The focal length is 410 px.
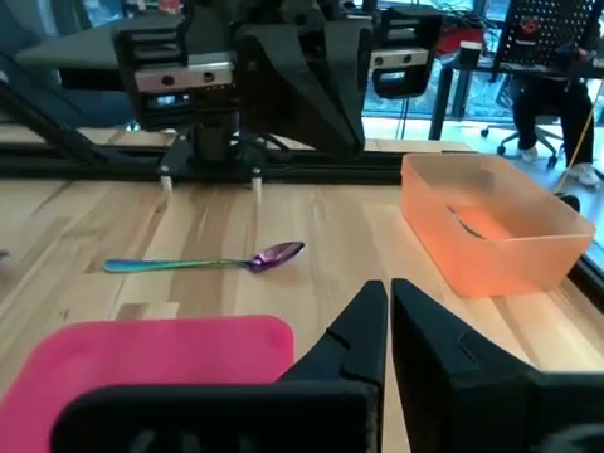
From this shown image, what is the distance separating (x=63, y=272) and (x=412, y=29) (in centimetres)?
34.0

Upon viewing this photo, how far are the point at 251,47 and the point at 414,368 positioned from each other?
18.1 centimetres

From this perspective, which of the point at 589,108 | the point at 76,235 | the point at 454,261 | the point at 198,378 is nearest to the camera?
the point at 198,378

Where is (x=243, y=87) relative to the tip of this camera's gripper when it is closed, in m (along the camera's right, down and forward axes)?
(-0.053, -0.092, 0.112)

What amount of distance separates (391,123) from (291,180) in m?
2.90

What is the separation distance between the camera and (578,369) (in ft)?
0.93

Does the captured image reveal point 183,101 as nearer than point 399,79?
Yes

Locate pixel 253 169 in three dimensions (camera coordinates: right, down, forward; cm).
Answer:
(-5.9, -7.1, 51.9)

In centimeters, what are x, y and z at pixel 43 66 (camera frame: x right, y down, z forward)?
(-46.7, -29.2, 79.7)

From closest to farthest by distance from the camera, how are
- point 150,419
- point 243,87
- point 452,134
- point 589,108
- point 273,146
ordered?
1. point 150,419
2. point 243,87
3. point 273,146
4. point 589,108
5. point 452,134

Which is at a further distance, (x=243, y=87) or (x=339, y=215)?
(x=339, y=215)

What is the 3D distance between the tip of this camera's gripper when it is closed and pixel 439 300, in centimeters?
26.5

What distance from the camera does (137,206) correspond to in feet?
1.56

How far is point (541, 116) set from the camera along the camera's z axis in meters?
2.78

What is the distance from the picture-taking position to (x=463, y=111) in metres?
3.49

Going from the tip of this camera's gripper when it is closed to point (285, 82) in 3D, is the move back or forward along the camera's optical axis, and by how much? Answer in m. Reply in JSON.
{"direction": "forward", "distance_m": 0.094}

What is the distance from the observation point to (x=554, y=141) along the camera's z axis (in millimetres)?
3093

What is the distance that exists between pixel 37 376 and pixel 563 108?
3.15m

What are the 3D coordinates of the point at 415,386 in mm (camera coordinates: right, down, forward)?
(21, 30, 74)

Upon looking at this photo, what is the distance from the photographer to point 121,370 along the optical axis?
0.25 metres

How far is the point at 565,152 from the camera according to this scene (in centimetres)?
275.6

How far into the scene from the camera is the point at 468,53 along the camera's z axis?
6.702 feet

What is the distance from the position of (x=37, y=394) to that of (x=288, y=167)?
1.239ft

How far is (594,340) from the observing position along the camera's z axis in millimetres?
306

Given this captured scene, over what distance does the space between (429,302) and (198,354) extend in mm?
190

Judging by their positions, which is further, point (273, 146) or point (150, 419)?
point (273, 146)

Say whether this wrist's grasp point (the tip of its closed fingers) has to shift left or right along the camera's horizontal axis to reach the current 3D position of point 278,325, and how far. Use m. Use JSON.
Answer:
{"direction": "left", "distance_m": 0.036}
